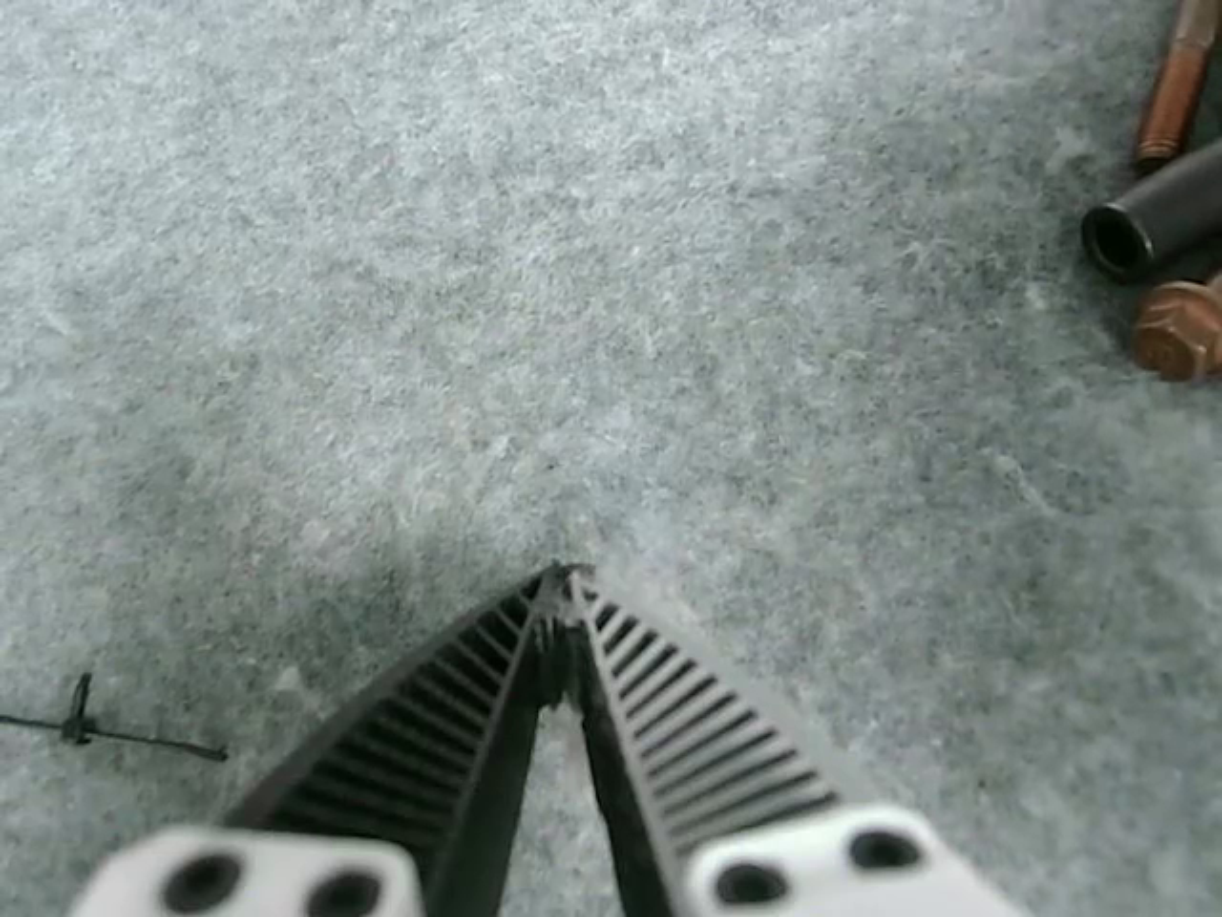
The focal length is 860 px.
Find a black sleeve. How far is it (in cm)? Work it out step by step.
Location: (1163, 220)
Edge pixels: (1144, 179), (1185, 251)
Span in pixels = √((1185 − 1144)² + (251 − 179)²) = 83 px
Real span ≈ 1.6 cm
Depth = focal length × real span / span in pixels = 860 × 1.6 / 83 = 16.6 cm
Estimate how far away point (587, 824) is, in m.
0.155
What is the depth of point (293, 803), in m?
0.080
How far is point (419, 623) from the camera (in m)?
0.173
